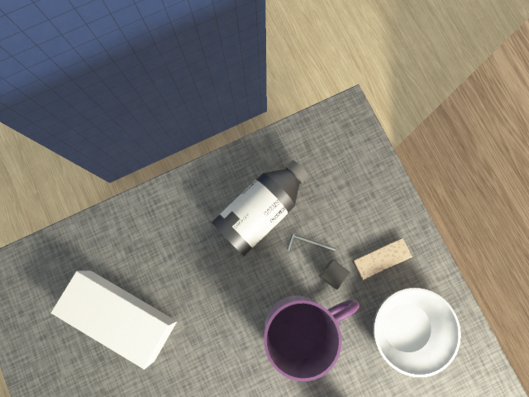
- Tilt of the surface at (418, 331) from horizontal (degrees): 0°
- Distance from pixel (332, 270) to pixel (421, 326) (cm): 13.8 cm
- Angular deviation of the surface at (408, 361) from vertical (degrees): 38°
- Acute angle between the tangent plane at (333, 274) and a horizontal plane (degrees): 0°
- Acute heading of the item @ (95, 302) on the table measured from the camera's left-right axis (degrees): 29°
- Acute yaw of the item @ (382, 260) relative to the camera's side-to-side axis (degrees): 24°
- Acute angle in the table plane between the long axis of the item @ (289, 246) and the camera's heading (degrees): 68°
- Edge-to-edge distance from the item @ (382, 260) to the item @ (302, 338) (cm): 4.0 cm
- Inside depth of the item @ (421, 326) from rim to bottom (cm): 3.8 cm
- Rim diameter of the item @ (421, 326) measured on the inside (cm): 9.8 cm
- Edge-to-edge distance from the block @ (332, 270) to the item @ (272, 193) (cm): 8.2 cm
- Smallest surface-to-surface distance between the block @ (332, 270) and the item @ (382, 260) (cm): 1.3 cm
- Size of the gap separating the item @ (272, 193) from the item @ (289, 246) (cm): 2.9 cm
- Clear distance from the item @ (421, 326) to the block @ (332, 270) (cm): 5.2 cm
